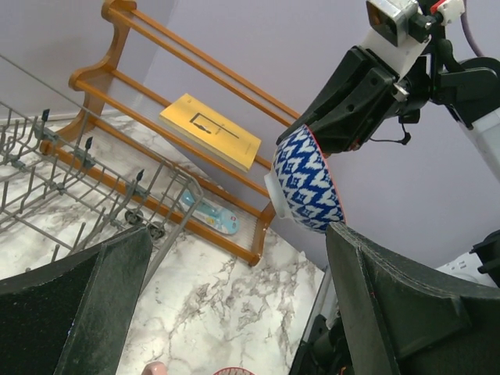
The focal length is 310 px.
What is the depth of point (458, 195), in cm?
68.0
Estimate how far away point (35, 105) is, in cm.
66.0
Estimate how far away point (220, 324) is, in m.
0.527
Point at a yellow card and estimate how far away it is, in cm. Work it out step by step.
Position in the image: (209, 130)
Edges: (170, 105), (256, 157)
Size in the image = sqrt((256 - 170)^2 + (157 - 105)^2) = 100 px
True size ≈ 21.8 cm
Distance = focal length * true size / size in the image = 310 * 21.8 / 100 = 67.6 cm
